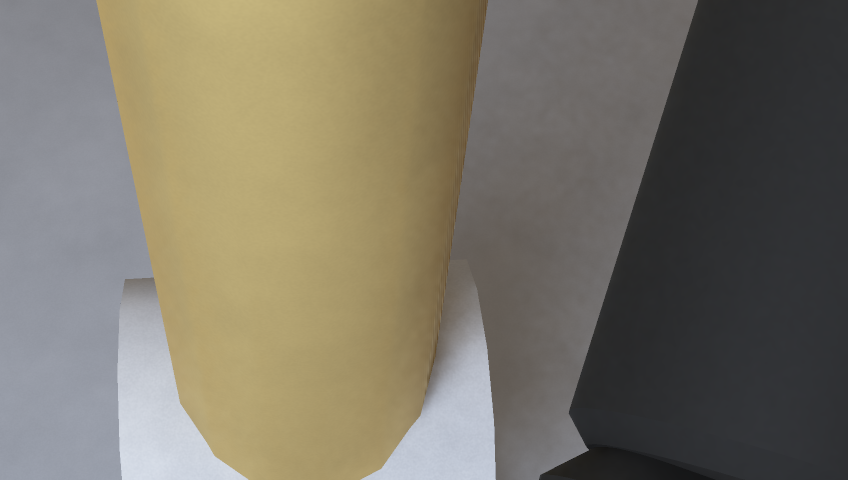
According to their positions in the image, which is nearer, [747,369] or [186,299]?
[747,369]

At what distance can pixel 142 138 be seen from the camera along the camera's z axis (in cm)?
30.5

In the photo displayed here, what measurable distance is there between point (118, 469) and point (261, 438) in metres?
0.23

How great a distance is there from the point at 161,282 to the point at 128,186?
0.37 m

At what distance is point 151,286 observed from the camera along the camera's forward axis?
0.47m

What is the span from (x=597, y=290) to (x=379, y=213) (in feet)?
1.29

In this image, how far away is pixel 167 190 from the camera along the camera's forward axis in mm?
311

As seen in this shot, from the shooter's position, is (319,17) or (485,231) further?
(485,231)

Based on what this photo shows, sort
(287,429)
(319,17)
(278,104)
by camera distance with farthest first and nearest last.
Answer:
1. (287,429)
2. (278,104)
3. (319,17)

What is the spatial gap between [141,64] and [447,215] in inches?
3.72

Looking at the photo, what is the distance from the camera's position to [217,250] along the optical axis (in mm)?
322

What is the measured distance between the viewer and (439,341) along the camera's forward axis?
1.485ft

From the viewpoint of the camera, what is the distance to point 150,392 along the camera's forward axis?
0.44 m

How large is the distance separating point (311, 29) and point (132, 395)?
21.8cm

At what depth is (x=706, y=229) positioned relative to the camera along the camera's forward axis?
145mm

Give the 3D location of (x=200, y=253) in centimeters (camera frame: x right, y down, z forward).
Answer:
(-5.1, 0.3, 32.8)

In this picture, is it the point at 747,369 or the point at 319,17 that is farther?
the point at 319,17

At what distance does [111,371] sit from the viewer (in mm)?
652

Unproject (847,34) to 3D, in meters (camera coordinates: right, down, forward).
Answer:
(0.042, -0.021, 0.144)

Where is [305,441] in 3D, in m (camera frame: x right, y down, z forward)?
(-0.034, 0.057, 0.407)

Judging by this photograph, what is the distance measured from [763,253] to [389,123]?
15.1 cm

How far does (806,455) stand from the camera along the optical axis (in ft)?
0.44

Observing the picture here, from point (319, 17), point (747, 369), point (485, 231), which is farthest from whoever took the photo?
point (485, 231)
